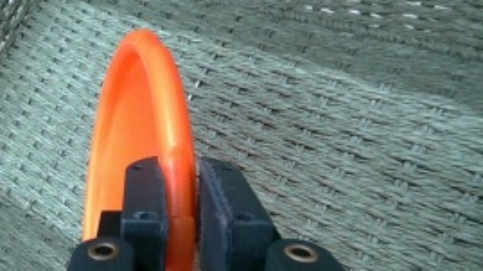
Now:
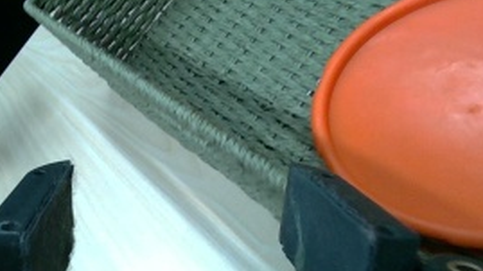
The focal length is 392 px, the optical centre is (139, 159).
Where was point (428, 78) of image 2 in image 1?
hidden
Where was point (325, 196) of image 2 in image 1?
on the gripper
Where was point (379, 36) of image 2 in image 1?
hidden
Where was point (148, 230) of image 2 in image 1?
out of view
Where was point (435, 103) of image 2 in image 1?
hidden
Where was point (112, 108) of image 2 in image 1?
out of view
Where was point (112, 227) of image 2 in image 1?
out of view
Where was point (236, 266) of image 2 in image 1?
out of view
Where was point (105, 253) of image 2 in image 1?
out of view
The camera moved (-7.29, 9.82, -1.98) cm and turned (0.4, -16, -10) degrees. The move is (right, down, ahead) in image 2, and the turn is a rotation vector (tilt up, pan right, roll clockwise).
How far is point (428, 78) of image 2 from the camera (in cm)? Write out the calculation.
Match in image 1: hidden, so can't triangulate
Depth ≈ 21.1 cm
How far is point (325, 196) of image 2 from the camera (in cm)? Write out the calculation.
Match in image 1: it moves with the camera, so can't triangulate
Depth ≈ 8.2 cm
